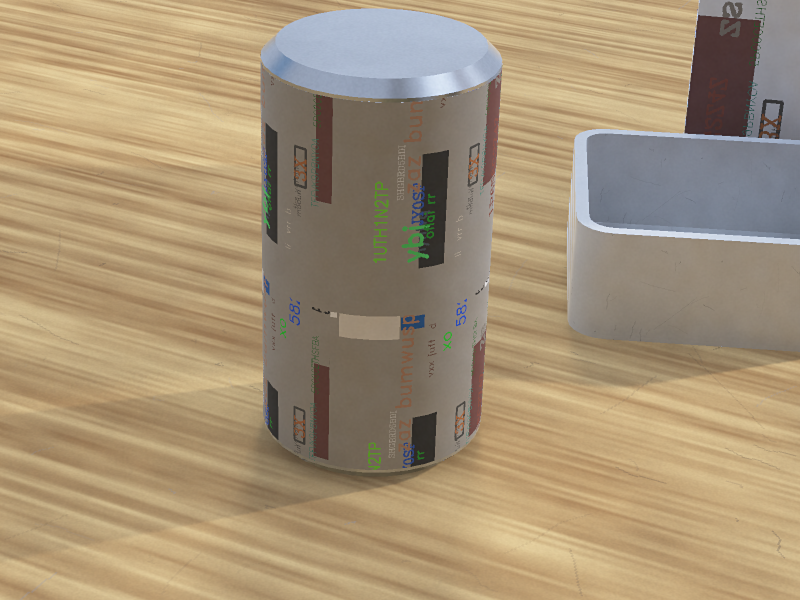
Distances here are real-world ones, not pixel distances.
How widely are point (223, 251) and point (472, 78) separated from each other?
199mm

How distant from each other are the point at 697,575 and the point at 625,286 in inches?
5.20

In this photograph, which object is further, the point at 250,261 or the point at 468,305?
the point at 250,261

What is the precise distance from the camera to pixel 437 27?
47.8cm

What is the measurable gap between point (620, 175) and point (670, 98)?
0.497ft

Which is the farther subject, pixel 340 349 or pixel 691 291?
pixel 691 291

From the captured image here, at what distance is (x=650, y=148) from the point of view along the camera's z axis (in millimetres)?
635

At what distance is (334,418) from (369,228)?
0.061 meters

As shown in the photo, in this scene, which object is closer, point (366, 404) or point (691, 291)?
point (366, 404)

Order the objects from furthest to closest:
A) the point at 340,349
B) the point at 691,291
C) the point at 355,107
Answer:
1. the point at 691,291
2. the point at 340,349
3. the point at 355,107

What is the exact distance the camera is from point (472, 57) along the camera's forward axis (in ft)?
1.497

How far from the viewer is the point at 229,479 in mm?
493

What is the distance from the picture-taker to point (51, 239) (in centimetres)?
63.0

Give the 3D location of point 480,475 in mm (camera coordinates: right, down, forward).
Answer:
(23, 51, 498)

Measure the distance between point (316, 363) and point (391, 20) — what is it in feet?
0.324

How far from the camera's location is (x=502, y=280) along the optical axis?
0.611 m

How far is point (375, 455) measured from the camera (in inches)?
19.21

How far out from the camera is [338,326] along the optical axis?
47.0cm

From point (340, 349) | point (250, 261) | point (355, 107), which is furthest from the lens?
point (250, 261)

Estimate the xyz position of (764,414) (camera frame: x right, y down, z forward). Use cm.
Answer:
(11.4, 3.6, 53.4)

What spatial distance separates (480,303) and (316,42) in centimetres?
8.7

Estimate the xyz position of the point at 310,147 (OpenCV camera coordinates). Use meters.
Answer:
(-0.024, -0.040, 0.450)

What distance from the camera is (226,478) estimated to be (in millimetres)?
493
